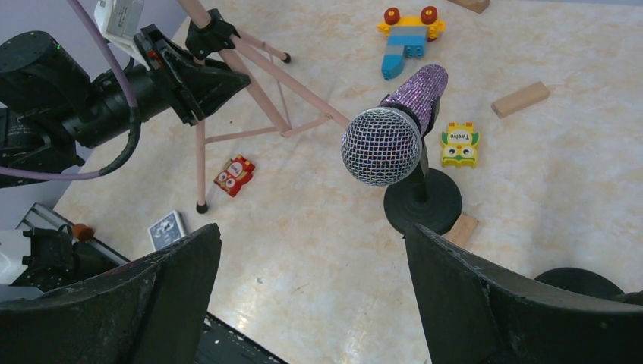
| closer to camera (pixel (451, 50) vs pixel (421, 192)) | Pixel (421, 192) |
| distance pixel (129, 187) to pixel (89, 184) | 0.122 m |
| pixel (129, 187) depth from viewpoint | 0.685 m |
| Euclidean distance pixel (228, 337) to pixel (616, 32) | 0.757 m |
| distance pixel (421, 192) to pixel (451, 50) | 0.297 m |
| closer to viewer pixel (89, 184) vs pixel (616, 32) | Pixel (616, 32) |
| pixel (404, 158)/pixel (228, 337) closer to camera | Pixel (404, 158) |
